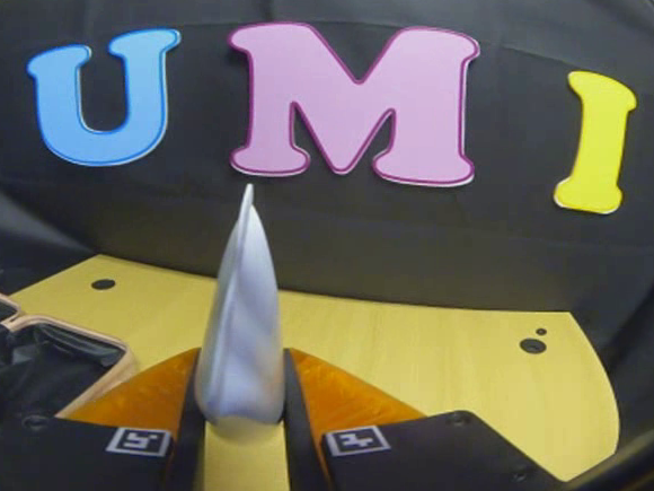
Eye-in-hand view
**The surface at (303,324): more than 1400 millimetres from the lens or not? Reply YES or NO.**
NO

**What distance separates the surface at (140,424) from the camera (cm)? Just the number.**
7.3

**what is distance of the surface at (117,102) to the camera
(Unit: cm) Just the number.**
46.8

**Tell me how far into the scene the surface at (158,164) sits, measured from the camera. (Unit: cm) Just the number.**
53.1

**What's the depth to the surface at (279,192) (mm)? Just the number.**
545

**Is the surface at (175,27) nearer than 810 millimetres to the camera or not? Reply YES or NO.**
YES

